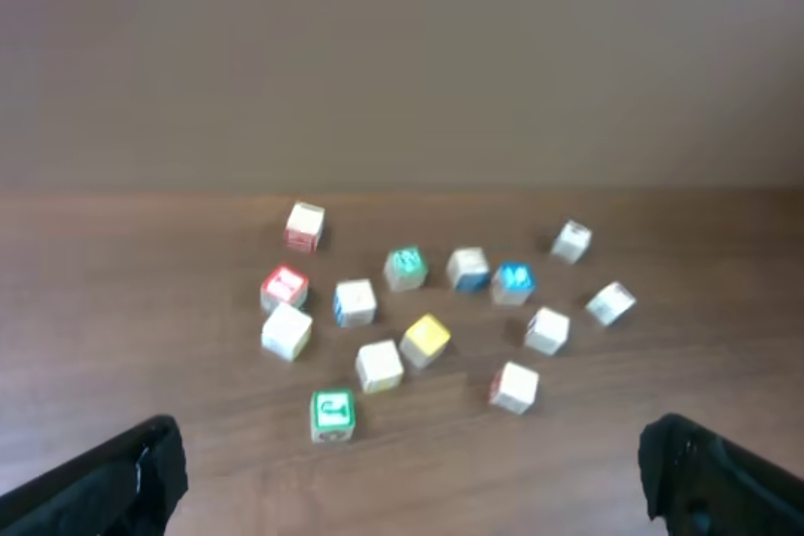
Can you confirm whether the pale cube at (378,356) is narrower than 8 cm?
A. No B. Yes
B. Yes
In the robot's view, is the yellow cube at (425,341) narrower than 5.9 cm?
A. No B. Yes
B. Yes
Could you work out how the yellow cube at (425,341) must move to reach the pale cube at (378,356), in terms of the camera's left/right, up/down and forward/back?
A. right: 4 cm / down: 1 cm / back: 2 cm B. left: 4 cm / down: 1 cm / back: 2 cm
B. left: 4 cm / down: 1 cm / back: 2 cm
